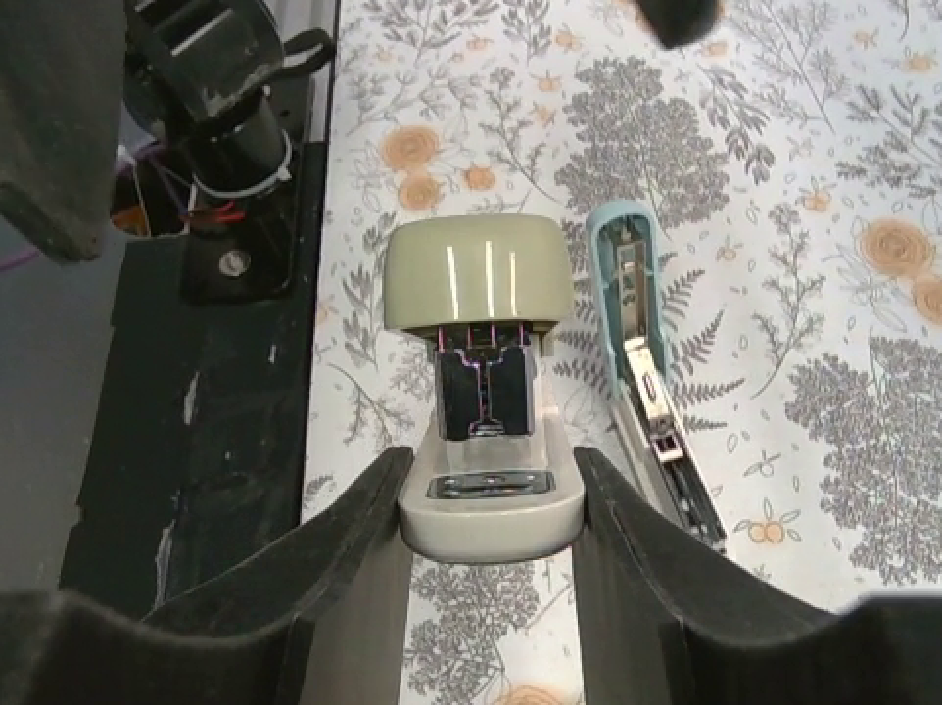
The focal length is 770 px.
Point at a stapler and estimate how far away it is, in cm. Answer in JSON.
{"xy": [476, 286], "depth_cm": 10.7}
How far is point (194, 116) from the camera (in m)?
0.396
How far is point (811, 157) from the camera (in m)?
0.471
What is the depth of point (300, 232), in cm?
48.1
